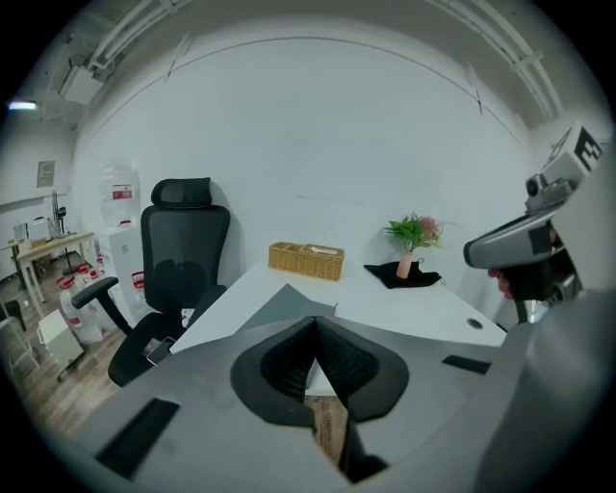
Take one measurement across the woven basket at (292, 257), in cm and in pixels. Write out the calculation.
Real size ≈ 28.5 cm
Opposite edges: (269, 252), (341, 265)
Apparent size = √((341 - 269)² + (265 - 252)²) = 73 px
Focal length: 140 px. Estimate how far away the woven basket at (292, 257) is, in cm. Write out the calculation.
Depth = focal length × real size / apparent size = 140 × 28.5 / 73 = 54.7 cm
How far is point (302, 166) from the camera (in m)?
0.62
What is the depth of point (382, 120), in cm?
54.8
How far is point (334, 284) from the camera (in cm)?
51.5
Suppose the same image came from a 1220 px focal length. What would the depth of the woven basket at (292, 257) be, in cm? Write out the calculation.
Depth = focal length × real size / apparent size = 1220 × 28.5 / 73 = 476.3 cm
